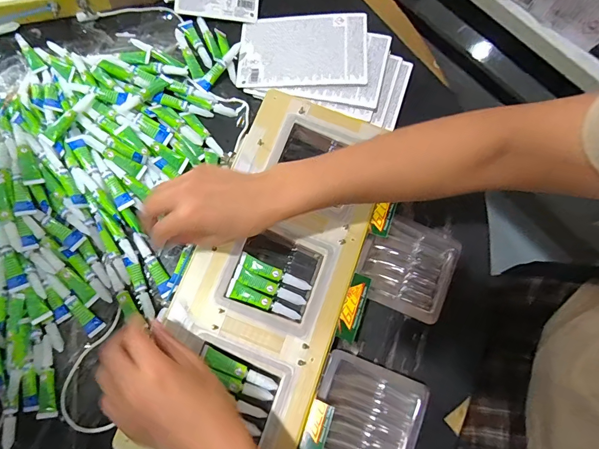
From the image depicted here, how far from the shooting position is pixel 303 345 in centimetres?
38.3

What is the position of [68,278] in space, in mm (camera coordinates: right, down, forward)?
(-256, 59, 379)

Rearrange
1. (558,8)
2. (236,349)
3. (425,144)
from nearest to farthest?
(425,144) → (236,349) → (558,8)

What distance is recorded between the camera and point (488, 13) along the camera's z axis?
60.1cm

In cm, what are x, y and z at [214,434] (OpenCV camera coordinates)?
(-6.4, 15.8, 27.2)

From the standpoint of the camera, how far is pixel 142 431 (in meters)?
0.27

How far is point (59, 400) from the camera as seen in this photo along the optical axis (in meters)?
0.36

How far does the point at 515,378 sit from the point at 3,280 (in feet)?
2.03

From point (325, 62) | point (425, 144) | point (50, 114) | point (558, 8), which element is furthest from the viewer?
point (558, 8)

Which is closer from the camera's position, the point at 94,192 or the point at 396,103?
the point at 94,192

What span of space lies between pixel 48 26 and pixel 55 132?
0.19 m

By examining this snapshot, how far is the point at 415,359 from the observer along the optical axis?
1.423ft

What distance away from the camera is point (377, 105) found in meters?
0.48

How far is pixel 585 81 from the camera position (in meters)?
0.59

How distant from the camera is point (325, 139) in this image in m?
0.46

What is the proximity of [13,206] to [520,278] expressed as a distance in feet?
2.21

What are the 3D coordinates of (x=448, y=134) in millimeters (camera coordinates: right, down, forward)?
(125, -77, 335)

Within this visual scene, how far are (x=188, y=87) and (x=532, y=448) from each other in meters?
0.59

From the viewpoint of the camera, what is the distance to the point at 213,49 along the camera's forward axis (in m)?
0.49

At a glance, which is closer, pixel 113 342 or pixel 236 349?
pixel 113 342

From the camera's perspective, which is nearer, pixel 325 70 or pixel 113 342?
pixel 113 342

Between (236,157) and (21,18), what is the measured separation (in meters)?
0.36

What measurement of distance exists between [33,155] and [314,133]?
328 mm
